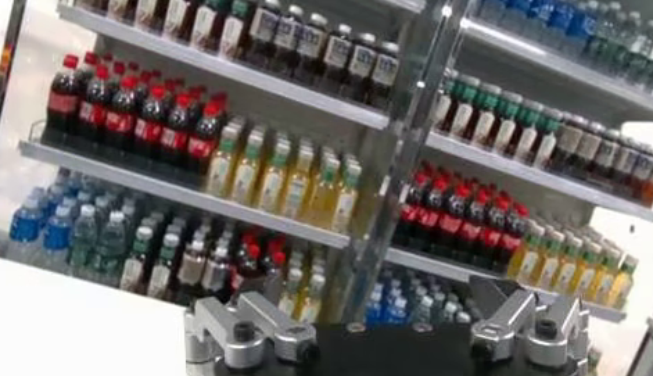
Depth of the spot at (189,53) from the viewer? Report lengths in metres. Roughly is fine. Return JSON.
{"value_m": 1.18}

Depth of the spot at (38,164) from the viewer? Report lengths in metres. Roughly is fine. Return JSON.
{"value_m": 1.51}

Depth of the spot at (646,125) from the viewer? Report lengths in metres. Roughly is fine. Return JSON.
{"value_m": 1.73}

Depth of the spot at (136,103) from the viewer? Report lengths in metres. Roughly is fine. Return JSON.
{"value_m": 1.21}

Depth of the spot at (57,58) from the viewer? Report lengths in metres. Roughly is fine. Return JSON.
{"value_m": 1.54}

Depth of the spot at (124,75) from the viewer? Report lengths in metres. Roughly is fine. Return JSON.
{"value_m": 1.29}

